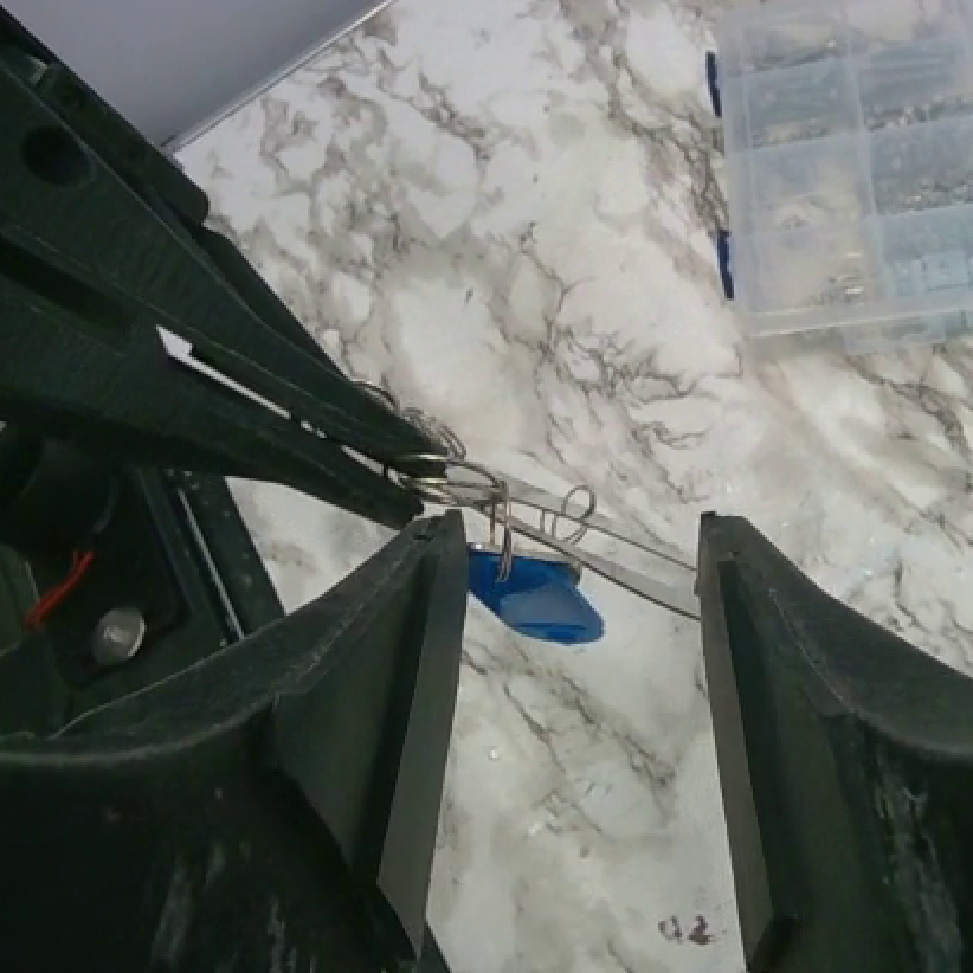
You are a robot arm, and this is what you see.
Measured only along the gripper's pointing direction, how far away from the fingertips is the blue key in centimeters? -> 1.1
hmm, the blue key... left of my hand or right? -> left
